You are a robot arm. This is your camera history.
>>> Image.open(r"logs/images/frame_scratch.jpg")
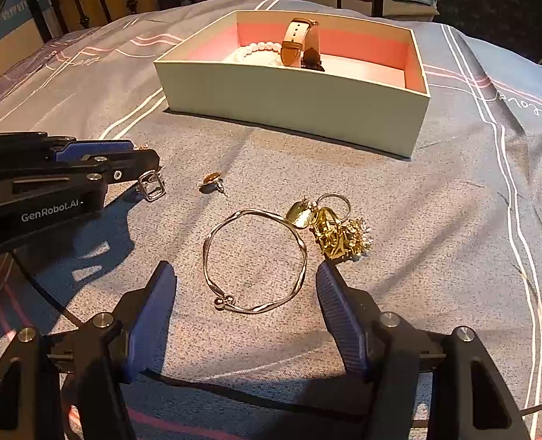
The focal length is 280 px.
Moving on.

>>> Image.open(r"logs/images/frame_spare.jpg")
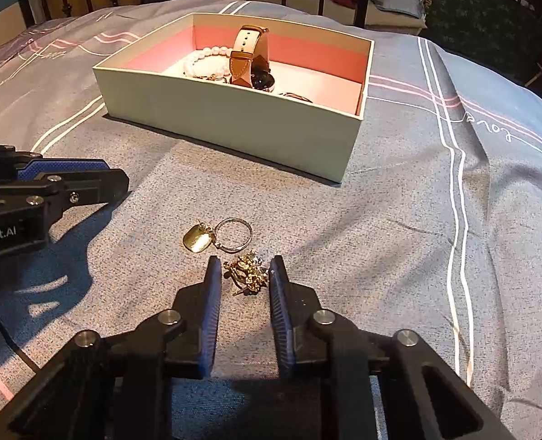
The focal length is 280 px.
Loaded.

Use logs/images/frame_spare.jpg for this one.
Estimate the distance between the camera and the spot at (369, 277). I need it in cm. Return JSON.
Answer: {"value_cm": 12.3}
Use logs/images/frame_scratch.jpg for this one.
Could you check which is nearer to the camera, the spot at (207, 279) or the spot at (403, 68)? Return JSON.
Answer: {"value": "spot at (207, 279)"}
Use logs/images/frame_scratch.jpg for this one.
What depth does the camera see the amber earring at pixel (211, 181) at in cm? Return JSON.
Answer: {"value_cm": 15.3}
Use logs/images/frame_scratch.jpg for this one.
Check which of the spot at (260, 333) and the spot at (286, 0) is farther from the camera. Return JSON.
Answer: {"value": "spot at (286, 0)"}
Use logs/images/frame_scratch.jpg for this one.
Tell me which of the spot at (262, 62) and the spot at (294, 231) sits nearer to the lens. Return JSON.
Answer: {"value": "spot at (294, 231)"}
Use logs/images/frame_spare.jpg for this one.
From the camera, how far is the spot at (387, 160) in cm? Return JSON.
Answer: {"value_cm": 17.6}
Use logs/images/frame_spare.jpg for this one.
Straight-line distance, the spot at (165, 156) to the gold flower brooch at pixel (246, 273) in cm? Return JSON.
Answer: {"value_cm": 9.6}
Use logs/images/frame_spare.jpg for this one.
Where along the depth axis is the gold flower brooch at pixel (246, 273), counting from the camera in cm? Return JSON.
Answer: {"value_cm": 12.3}
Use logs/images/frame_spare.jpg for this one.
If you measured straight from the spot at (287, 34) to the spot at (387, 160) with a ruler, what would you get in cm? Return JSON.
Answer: {"value_cm": 16.1}
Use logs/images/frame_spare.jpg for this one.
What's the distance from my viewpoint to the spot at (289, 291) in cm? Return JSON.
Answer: {"value_cm": 9.6}
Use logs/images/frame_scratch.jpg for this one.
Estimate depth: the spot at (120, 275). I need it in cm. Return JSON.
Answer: {"value_cm": 12.2}
